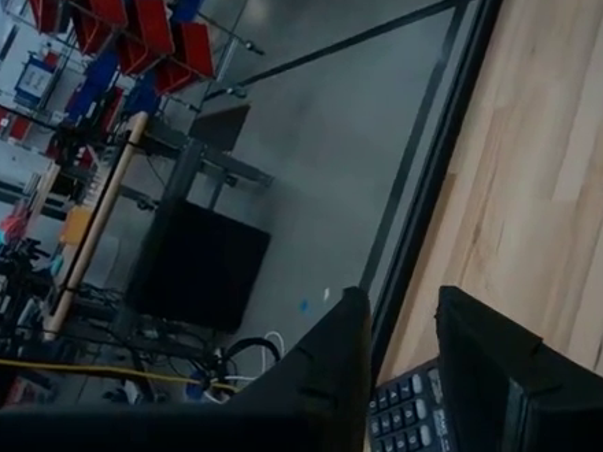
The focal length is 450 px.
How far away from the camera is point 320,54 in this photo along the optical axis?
296.0 centimetres

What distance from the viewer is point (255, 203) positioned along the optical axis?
292.4 cm

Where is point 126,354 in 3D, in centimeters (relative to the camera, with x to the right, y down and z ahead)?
(-99.8, 74.1, 267.6)

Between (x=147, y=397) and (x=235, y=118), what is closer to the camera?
(x=147, y=397)

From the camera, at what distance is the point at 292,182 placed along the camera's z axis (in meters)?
2.62

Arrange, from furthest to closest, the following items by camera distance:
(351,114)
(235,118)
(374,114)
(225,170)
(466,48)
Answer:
(235,118), (225,170), (351,114), (374,114), (466,48)

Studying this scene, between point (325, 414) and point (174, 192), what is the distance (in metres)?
2.53

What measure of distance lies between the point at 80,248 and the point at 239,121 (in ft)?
5.94

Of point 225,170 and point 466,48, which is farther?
point 225,170

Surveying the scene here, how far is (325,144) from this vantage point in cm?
246.7

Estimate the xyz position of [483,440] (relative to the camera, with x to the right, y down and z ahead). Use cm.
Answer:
(3.1, 3.7, 7.3)

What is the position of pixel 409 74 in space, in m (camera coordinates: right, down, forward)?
(0.509, -0.715, 2.054)

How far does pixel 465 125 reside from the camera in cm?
48.3

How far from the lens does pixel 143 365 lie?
271.4 cm

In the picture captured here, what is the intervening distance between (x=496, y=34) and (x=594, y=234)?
0.29m

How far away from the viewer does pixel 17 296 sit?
267.9 centimetres

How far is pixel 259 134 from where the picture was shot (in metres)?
3.28

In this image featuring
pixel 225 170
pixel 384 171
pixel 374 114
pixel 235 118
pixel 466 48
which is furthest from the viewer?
pixel 235 118

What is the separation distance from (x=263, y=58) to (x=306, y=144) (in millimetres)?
1518

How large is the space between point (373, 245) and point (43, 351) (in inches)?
71.37

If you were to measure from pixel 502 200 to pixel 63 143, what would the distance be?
2.85 metres

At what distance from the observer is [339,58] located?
2695 mm

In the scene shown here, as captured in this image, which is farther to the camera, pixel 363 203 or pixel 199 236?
pixel 199 236
